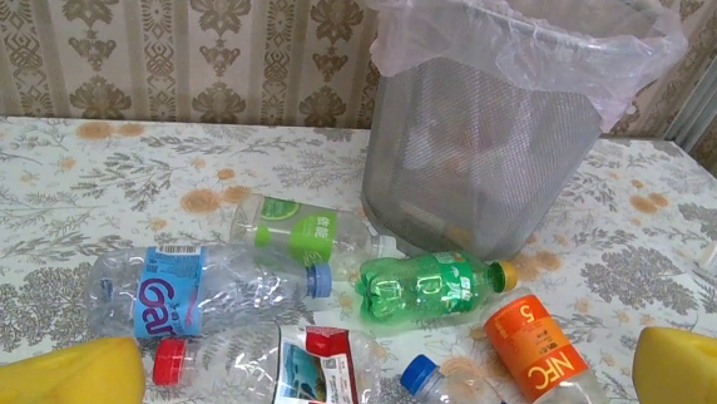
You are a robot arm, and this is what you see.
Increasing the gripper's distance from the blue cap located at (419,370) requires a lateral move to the left.
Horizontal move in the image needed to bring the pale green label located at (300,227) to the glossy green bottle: right.
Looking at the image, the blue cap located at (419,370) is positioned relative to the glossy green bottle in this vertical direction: down.
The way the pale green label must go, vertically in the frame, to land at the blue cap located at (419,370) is down.
